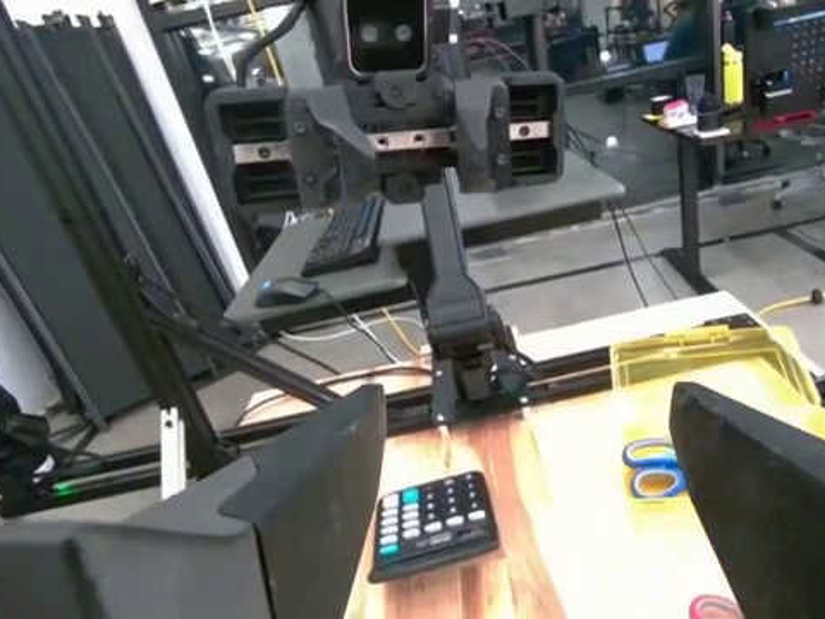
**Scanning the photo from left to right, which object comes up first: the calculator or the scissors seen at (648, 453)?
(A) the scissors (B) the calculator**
B

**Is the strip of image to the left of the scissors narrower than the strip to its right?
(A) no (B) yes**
A

